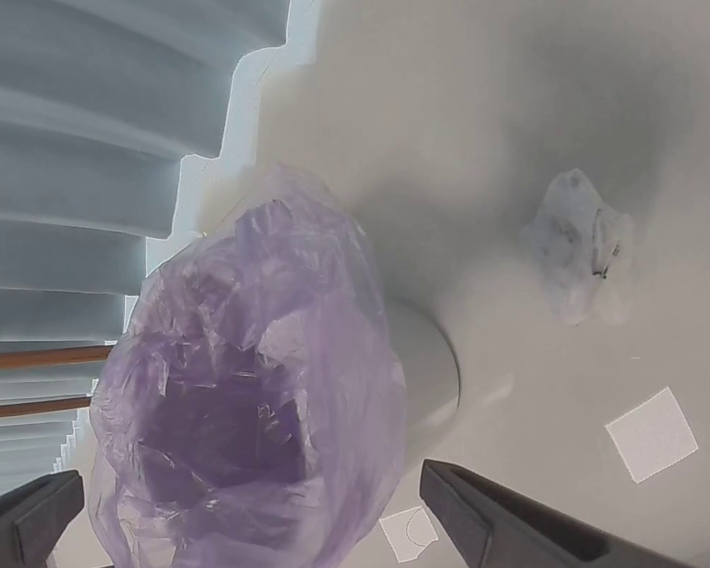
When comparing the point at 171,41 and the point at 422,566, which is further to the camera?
the point at 171,41

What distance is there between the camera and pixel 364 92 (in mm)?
432

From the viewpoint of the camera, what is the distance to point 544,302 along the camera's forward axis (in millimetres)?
327

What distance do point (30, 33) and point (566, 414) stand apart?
74.8 cm

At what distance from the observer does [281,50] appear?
516mm

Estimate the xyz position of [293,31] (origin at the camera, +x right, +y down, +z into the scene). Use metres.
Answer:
(-0.075, -0.387, 0.502)

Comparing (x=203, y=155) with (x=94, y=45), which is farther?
(x=203, y=155)

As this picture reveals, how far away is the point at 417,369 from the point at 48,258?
0.71 meters

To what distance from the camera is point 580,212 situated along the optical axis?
0.24 meters

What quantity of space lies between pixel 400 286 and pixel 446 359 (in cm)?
9.3

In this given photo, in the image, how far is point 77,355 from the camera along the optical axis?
0.50 m

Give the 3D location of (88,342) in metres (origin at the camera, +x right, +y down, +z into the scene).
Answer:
(-0.698, 0.157, 0.803)

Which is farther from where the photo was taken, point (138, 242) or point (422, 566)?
point (138, 242)

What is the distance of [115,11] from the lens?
1.241 ft

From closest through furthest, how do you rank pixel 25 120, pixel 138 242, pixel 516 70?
pixel 516 70 → pixel 25 120 → pixel 138 242

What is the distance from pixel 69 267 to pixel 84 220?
0.15m

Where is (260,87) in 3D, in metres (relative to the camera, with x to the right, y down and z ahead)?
(-0.138, -0.318, 0.541)

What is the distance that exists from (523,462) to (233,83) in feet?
2.25

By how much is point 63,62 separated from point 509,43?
1.798 ft

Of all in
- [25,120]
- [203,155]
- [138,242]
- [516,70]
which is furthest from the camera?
[138,242]

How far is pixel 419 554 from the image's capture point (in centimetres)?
34.9

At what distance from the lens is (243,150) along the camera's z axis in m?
0.56

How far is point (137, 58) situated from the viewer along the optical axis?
1.439 ft
